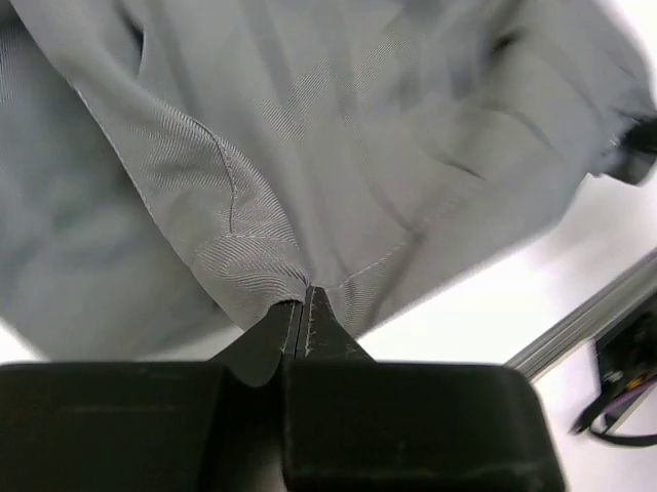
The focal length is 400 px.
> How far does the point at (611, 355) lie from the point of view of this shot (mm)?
452
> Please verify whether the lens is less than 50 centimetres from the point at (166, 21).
yes
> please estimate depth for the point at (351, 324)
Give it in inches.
11.1
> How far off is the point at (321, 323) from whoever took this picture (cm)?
10.4
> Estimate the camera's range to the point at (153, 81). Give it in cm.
22.4
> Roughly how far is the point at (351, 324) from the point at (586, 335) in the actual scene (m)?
0.313
